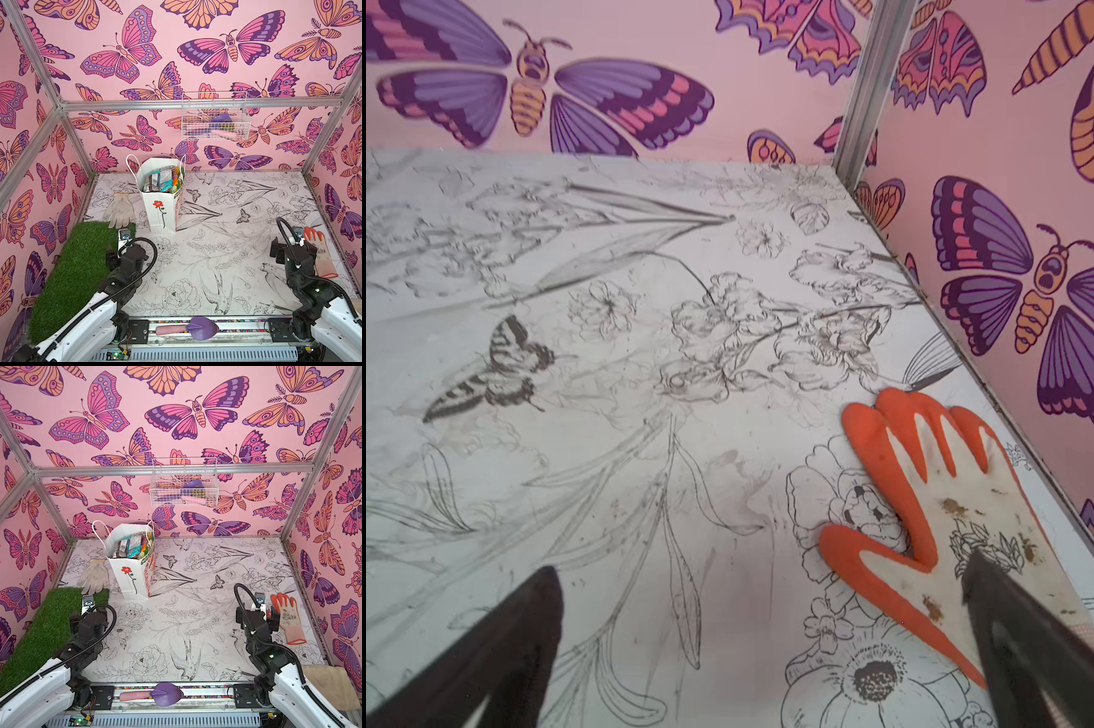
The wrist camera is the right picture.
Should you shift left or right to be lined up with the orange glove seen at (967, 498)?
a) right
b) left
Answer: a
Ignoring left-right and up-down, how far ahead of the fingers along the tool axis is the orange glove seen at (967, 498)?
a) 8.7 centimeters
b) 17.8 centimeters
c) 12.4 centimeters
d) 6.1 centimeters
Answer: c
